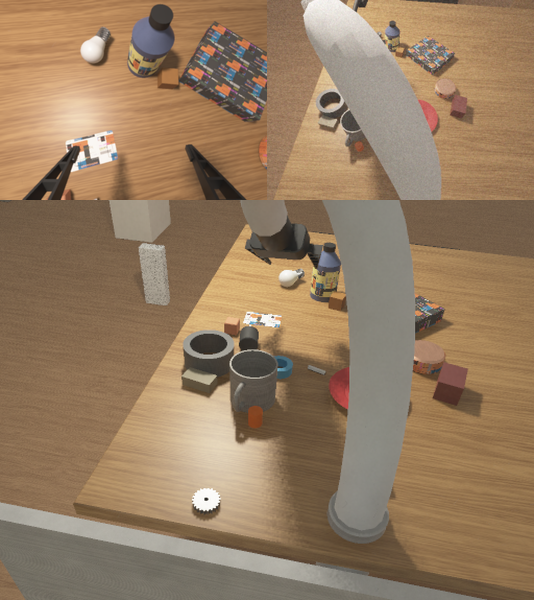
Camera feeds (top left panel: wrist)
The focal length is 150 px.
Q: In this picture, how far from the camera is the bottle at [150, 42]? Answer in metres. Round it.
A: 0.21 m
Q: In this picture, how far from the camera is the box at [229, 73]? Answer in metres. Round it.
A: 0.30 m
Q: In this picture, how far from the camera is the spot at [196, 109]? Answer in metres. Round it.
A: 0.31 m
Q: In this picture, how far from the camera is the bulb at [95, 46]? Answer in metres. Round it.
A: 0.27 m
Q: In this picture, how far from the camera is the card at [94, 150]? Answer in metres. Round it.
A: 0.27 m
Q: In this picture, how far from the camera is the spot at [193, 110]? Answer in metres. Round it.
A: 0.31 m
